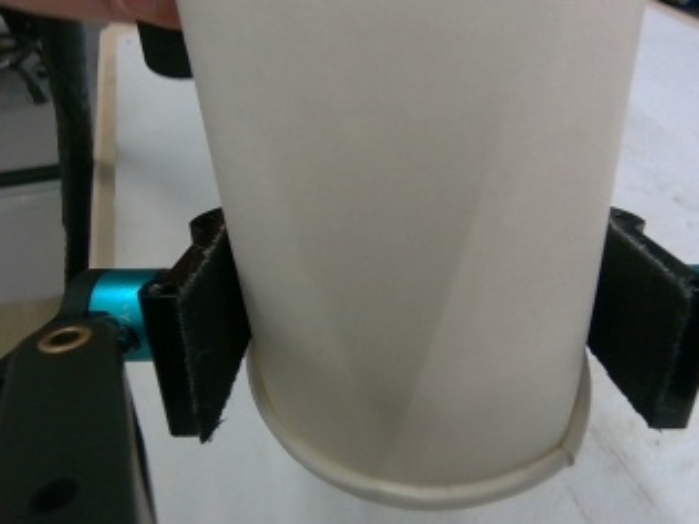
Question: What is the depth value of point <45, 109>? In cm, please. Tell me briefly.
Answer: 157.4 cm, roughly.

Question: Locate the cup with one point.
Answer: <413, 218>

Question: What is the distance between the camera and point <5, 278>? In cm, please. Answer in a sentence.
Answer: It's 109.2 cm away.

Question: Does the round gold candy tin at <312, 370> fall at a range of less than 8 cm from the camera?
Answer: This image doesn't seem to have a round gold candy tin in it.

